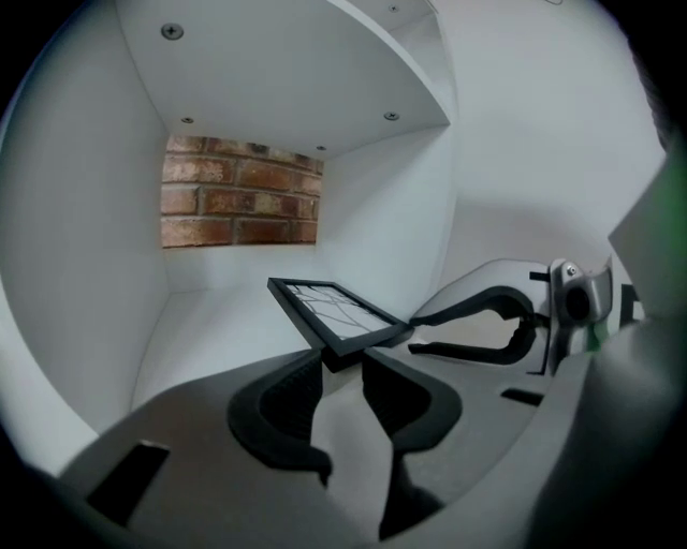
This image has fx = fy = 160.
[INFO] more remote of the brick wall @ 242,192 and the surface at 244,326: The brick wall @ 242,192.
[INFO] the surface at 392,181 to the brick wall @ 242,192 straight line: 279 millimetres.
[INFO] line length the surface at 245,141 to the surface at 450,162: 270 millimetres.
[INFO] farther object (the surface at 450,162 | the surface at 423,174): The surface at 423,174.
[INFO] the surface at 261,206 distance to camera: 302 millimetres.
[INFO] range offset the surface at 275,310 behind the surface at 392,181: 35 millimetres.
[INFO] depth reading for the surface at 245,141: 180 millimetres.
